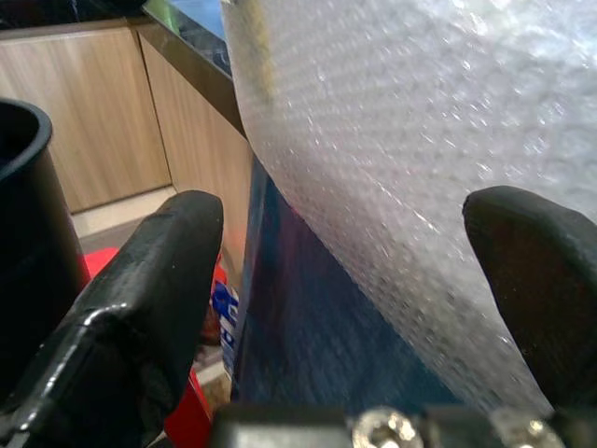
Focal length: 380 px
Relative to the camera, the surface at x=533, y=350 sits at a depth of 8cm.
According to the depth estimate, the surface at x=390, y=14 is 13cm from the camera.
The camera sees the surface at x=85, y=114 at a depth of 96cm.
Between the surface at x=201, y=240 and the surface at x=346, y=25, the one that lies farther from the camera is the surface at x=346, y=25.
